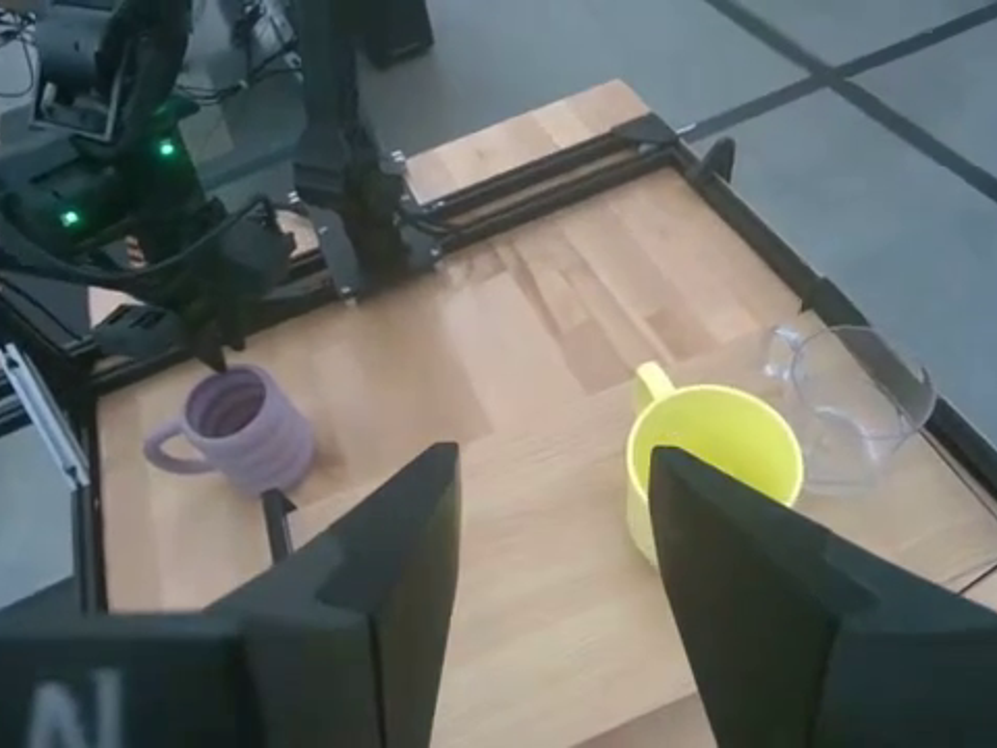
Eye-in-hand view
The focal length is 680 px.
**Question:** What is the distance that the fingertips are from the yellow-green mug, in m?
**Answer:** Around 0.306 meters

